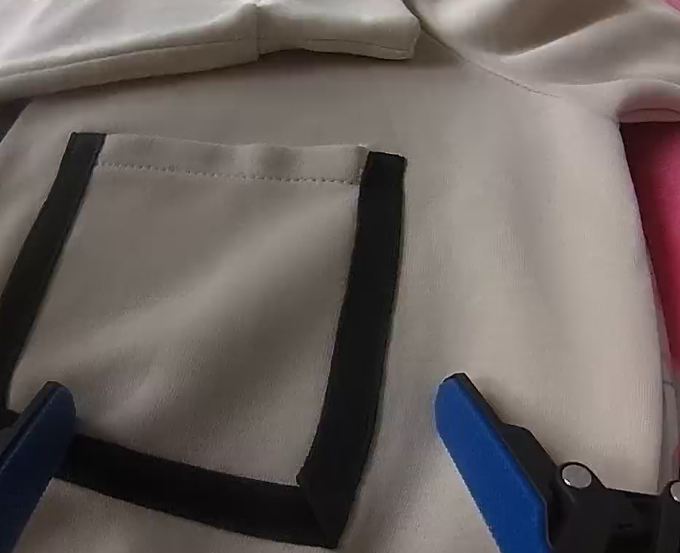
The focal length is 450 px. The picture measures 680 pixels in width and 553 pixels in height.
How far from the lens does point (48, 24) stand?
6.64 inches

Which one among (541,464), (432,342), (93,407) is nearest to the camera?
(541,464)

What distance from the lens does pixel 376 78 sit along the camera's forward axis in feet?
0.551

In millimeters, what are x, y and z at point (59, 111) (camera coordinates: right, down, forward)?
(-112, -68, 147)

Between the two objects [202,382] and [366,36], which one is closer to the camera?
[202,382]

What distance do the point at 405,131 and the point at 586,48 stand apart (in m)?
0.107

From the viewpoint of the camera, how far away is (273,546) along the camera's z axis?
0.092 meters

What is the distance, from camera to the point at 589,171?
15.2cm

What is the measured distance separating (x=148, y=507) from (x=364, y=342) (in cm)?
7.2

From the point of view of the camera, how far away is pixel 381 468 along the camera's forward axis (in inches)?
4.17

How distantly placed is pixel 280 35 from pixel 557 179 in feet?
0.396

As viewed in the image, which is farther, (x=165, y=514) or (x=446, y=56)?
(x=446, y=56)

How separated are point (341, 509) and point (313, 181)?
10.1 cm

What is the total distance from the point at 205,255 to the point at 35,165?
0.081 metres

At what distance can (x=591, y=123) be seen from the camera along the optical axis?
0.546 ft

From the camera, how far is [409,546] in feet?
0.309

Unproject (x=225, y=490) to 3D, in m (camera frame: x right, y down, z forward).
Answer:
(-0.026, 0.053, 0.099)

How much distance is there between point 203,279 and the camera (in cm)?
12.6

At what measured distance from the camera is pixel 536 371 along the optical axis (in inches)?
4.64

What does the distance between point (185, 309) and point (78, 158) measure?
7.6 cm

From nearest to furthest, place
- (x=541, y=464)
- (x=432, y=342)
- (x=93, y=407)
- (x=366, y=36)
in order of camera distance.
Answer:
1. (x=541, y=464)
2. (x=93, y=407)
3. (x=432, y=342)
4. (x=366, y=36)

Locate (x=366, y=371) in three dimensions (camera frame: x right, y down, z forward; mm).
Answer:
(8, 25, 119)

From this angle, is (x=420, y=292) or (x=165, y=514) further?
(x=420, y=292)
